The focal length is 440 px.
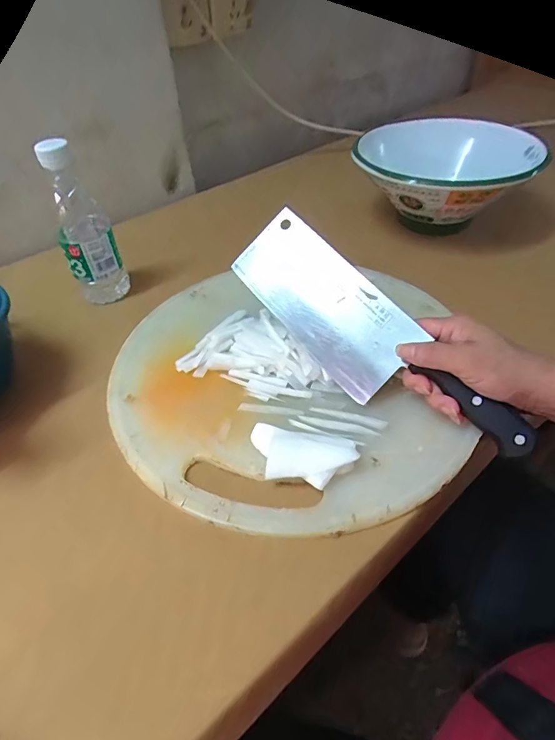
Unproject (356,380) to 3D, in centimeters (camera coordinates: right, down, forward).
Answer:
(6.9, 1.0, 38.6)

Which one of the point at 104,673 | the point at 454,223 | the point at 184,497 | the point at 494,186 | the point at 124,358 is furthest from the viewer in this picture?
the point at 454,223

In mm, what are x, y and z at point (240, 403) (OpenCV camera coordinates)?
(-33, 30, 393)

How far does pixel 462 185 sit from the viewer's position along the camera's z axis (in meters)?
0.495

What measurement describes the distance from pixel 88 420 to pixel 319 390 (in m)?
0.208

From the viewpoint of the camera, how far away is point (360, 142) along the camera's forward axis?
58.7 cm

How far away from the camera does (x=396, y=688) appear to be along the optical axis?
2.776 ft

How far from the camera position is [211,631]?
277mm

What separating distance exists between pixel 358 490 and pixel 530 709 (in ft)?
0.524

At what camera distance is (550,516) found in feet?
1.558

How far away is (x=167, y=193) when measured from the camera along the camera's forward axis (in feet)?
2.436

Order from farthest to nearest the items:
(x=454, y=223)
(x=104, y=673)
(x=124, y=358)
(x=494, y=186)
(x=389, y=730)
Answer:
(x=389, y=730) → (x=454, y=223) → (x=494, y=186) → (x=124, y=358) → (x=104, y=673)

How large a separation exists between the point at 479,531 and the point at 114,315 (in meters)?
0.512

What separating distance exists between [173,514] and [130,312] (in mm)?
311

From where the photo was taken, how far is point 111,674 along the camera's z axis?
259 millimetres

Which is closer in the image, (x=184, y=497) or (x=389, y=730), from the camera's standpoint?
(x=184, y=497)

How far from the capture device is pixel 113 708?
24.6cm

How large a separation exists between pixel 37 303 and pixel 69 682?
0.462 m

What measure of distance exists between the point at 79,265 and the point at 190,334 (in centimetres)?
15.3

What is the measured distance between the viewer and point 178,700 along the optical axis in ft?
0.814

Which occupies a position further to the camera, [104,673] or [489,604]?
[489,604]

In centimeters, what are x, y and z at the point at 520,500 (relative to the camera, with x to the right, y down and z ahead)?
(26.7, 14.4, 48.7)

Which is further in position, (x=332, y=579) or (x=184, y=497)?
(x=184, y=497)
